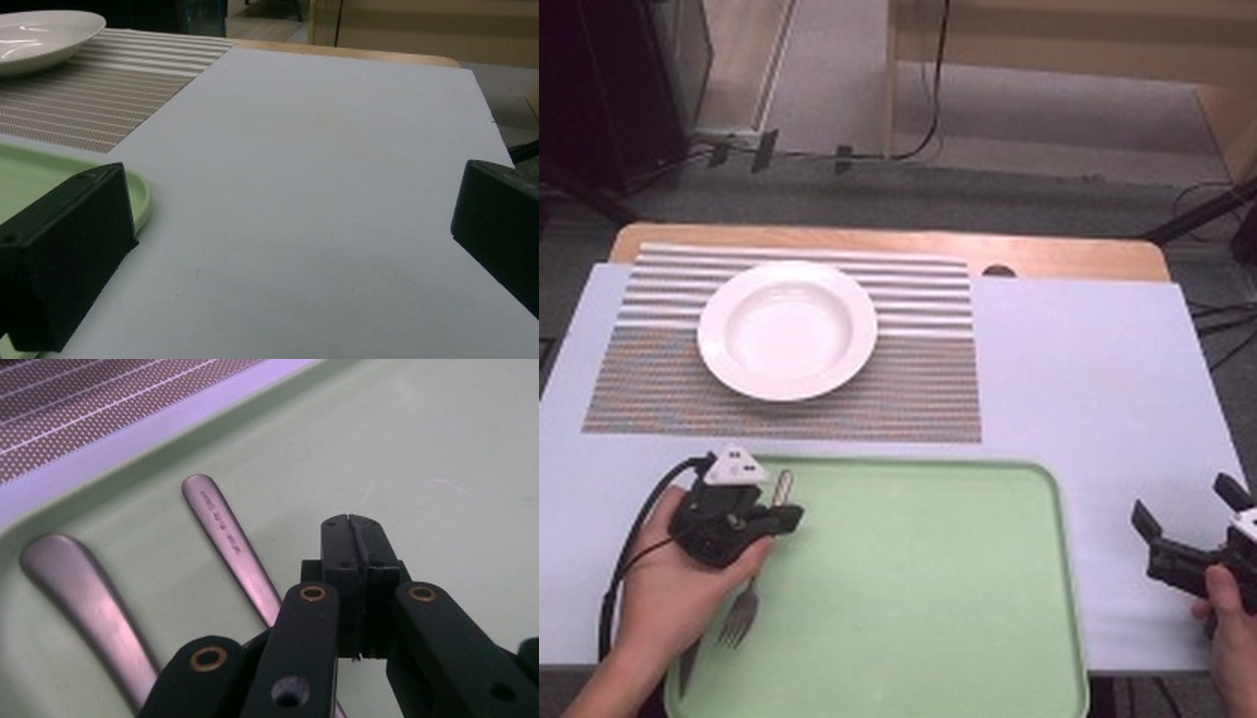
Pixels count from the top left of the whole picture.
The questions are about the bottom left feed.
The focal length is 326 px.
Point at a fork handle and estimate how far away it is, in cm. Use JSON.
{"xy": [226, 534], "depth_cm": 12.4}
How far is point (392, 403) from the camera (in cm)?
16.6
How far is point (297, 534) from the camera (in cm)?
12.9
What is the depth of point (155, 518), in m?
0.12
